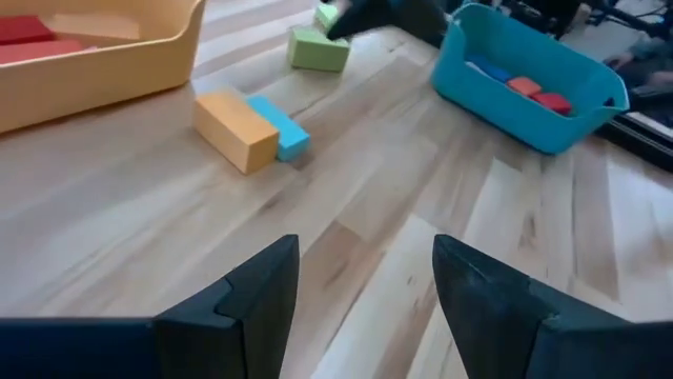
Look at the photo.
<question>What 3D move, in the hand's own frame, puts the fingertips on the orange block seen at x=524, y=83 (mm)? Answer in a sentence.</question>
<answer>It's 228 mm right, 38 mm up and 363 mm forward.</answer>
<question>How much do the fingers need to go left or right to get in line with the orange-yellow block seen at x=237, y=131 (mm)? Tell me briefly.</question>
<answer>80 mm left or so.</answer>
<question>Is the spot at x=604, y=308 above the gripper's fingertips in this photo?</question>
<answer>No.</answer>
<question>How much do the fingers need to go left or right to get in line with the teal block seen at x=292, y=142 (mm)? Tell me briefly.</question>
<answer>46 mm left or so.</answer>
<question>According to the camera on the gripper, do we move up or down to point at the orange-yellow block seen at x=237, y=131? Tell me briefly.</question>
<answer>Should be up.</answer>
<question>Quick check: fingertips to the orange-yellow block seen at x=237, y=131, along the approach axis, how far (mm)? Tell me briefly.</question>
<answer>136 mm in the pointing direction.</answer>
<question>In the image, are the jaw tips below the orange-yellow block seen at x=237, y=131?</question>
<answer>Yes.</answer>
